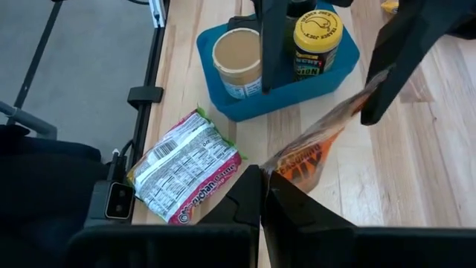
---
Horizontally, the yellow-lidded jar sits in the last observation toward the right.
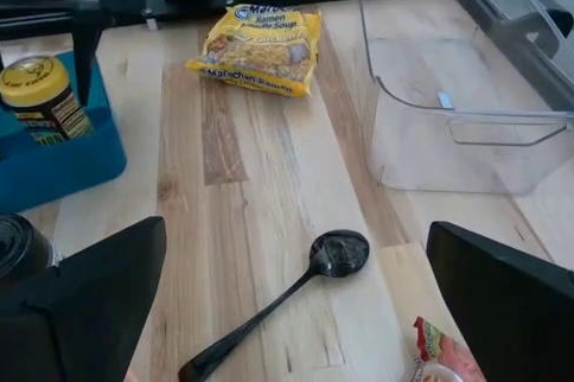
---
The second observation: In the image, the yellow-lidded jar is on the left.
